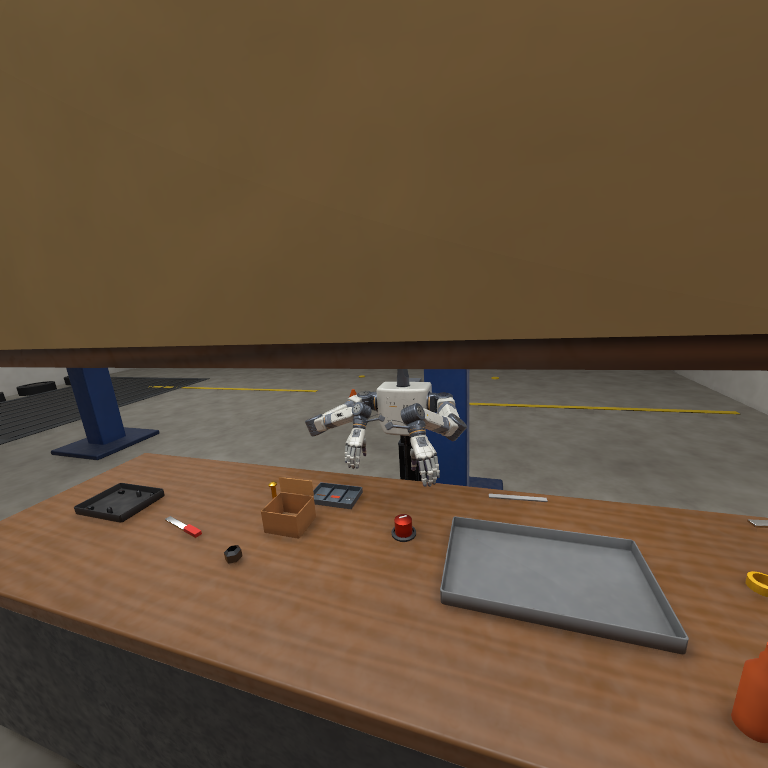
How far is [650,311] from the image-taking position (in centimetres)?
32.5

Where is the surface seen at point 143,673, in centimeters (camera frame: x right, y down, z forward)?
(-73.4, 88.4, 104.5)

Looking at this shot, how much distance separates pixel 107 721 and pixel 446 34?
80.16 inches

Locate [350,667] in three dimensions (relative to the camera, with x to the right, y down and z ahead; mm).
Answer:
(-84, 709, 856)

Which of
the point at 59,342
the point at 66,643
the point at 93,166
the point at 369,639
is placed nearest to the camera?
the point at 93,166

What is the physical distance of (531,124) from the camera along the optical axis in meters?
0.32

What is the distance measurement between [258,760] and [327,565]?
518 millimetres

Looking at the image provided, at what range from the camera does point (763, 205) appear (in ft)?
0.93

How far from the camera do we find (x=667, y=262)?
31.2 centimetres

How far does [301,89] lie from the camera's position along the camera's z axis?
1.201ft

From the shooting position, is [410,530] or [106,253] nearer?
[106,253]

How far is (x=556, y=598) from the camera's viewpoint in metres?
1.00

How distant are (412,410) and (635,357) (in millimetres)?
910

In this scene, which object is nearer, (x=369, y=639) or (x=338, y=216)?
(x=338, y=216)

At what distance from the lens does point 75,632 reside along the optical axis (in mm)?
1066

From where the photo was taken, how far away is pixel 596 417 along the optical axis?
477.3 centimetres

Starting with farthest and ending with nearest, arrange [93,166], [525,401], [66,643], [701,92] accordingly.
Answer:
[525,401] > [66,643] > [93,166] > [701,92]

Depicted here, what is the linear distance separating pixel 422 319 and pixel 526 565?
1.09m

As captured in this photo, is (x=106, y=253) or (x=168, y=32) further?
(x=106, y=253)

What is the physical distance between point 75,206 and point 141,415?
695.1cm

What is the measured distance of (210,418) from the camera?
5767 millimetres

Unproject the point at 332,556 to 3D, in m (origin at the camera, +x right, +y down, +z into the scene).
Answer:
(-0.185, 0.620, 1.230)

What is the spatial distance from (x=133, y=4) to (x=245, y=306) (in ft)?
1.17
